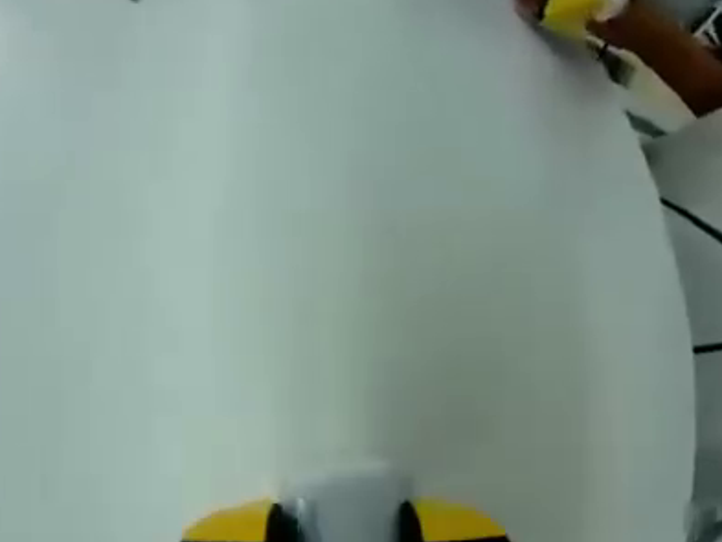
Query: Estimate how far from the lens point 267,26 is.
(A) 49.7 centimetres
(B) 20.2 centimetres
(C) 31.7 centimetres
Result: B
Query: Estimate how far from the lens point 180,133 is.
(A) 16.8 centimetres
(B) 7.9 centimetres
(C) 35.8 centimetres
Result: A
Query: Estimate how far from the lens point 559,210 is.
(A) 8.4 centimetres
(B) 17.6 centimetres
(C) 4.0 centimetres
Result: B
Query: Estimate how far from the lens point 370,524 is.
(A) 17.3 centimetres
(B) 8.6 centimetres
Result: B
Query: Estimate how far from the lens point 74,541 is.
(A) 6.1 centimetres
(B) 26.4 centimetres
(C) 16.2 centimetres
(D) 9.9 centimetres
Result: D
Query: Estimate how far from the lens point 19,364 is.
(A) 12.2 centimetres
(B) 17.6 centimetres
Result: A
